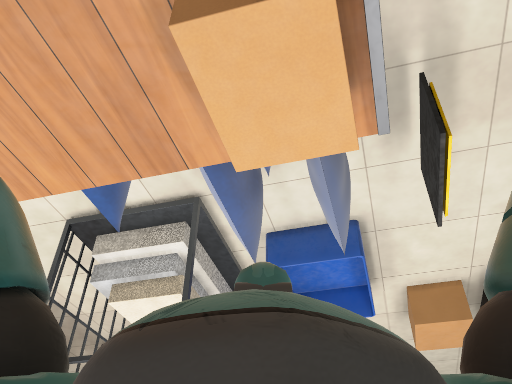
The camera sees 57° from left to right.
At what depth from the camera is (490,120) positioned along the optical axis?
2195mm

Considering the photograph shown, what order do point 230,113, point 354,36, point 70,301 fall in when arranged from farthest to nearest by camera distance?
point 70,301
point 354,36
point 230,113

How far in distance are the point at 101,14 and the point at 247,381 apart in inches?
33.50

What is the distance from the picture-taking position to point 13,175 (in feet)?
3.593

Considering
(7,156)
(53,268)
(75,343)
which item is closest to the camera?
(7,156)

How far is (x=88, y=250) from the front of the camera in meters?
3.105

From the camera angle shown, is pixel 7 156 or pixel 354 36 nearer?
pixel 354 36

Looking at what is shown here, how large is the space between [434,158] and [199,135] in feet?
3.669

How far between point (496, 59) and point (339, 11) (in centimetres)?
147.3

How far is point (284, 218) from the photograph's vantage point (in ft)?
9.208

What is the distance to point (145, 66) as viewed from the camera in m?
0.858

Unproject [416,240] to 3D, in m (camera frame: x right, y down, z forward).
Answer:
(1.021, 0.308, 2.972)

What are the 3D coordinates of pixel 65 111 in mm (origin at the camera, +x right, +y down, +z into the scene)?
(-384, -162, 943)

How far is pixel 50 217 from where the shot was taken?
282.5 cm

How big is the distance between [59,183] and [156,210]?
5.096 ft

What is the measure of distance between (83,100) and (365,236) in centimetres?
231.6

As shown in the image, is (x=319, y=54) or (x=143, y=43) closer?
(x=319, y=54)

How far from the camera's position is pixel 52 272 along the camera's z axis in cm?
256.6

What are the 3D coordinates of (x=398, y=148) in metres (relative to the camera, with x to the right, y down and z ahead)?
(0.715, -0.218, 2.343)

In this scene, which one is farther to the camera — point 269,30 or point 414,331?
point 414,331

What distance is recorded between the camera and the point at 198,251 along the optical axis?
2.818 meters

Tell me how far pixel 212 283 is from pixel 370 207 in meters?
1.097

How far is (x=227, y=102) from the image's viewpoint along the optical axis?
0.717 metres
